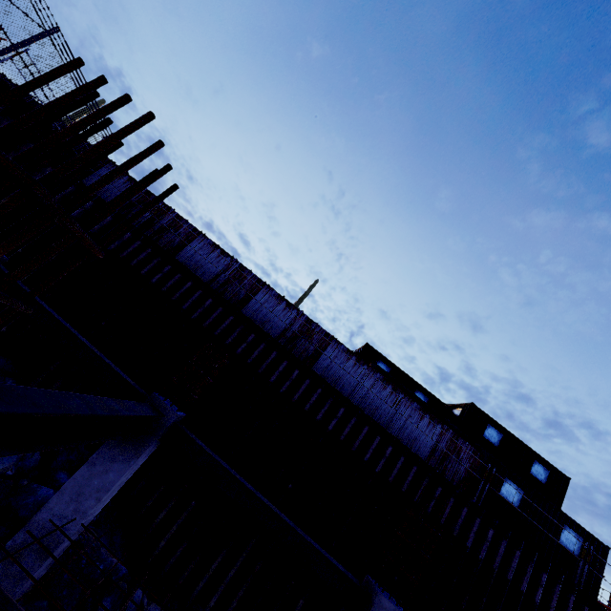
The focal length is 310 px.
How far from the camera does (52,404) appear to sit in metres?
2.50

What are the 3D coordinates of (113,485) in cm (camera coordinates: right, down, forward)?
(-308, 288, 489)

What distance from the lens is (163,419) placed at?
5316mm

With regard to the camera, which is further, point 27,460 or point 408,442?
point 408,442

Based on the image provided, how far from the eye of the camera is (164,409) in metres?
5.38

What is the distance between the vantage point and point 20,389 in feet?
7.62

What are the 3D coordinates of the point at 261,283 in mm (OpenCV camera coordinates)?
(-2062, -1042, 14188)

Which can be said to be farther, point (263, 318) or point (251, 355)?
point (263, 318)

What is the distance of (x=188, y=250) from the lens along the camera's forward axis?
14.2 m

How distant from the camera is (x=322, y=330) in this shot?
13.8 metres

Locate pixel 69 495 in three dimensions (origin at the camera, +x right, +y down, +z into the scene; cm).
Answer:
(-368, 295, 476)

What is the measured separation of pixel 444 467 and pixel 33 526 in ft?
43.1

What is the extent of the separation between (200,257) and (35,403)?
12.5 m

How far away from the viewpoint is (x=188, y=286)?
435 inches

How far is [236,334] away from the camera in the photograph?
1070 cm

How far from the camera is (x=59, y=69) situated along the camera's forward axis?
4.38ft

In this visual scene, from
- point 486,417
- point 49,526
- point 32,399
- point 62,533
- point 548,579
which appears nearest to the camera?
point 32,399

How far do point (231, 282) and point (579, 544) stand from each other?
714 inches

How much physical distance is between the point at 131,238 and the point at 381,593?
12.4 metres

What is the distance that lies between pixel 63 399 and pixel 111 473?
10.00 ft

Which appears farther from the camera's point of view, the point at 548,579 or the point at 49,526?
the point at 548,579

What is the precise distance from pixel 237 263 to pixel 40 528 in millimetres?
11120

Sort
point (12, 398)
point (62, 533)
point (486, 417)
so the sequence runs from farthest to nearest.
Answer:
point (486, 417)
point (62, 533)
point (12, 398)
